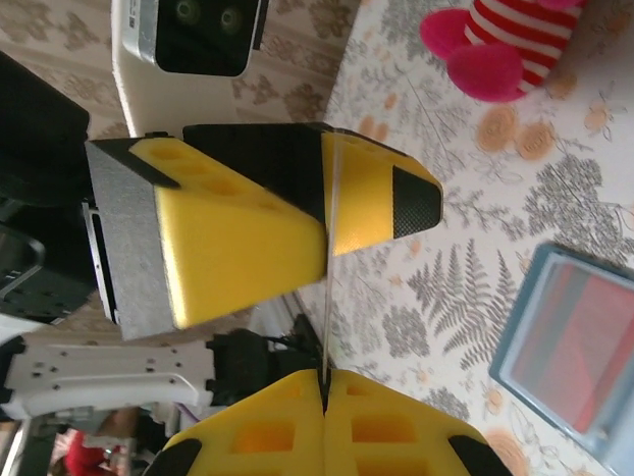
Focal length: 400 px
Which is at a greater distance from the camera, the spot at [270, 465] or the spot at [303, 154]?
The spot at [303, 154]

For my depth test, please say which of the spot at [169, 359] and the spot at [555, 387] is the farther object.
The spot at [169, 359]

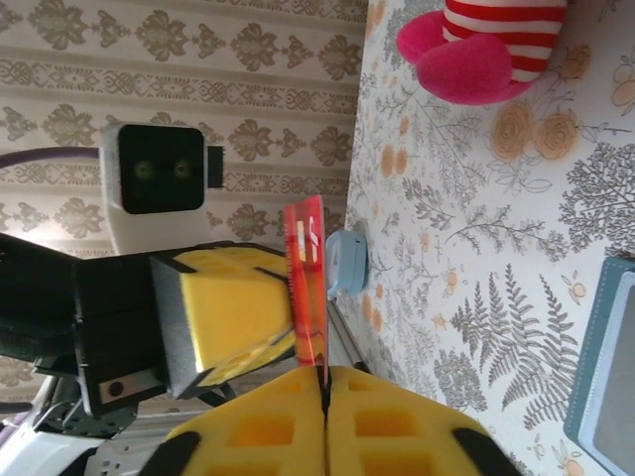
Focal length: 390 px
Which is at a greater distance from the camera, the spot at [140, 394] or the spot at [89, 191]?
The spot at [89, 191]

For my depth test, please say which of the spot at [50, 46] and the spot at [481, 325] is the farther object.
The spot at [50, 46]

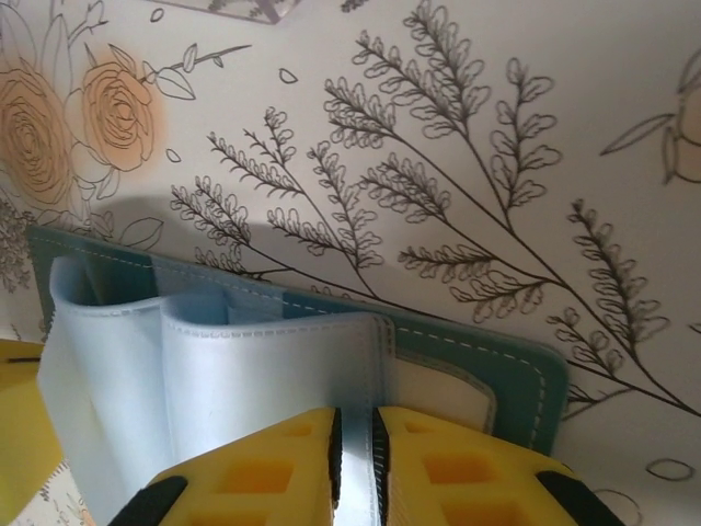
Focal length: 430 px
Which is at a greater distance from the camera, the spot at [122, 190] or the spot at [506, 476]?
The spot at [122, 190]

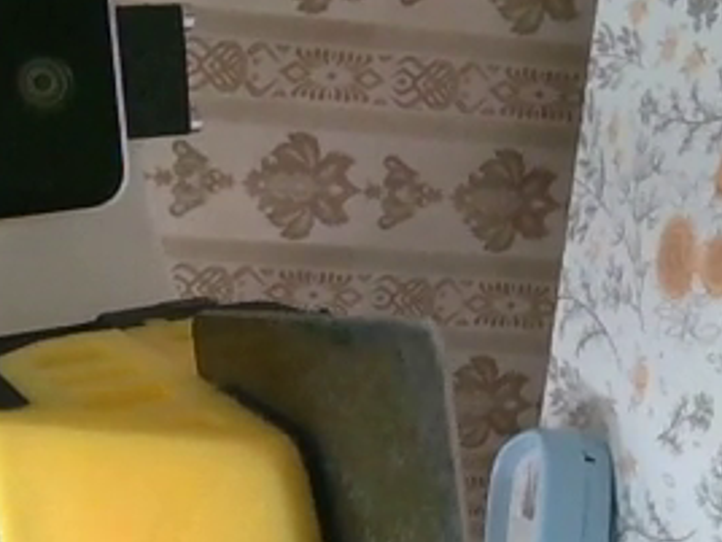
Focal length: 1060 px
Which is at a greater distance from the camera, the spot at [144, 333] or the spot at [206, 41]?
The spot at [206, 41]

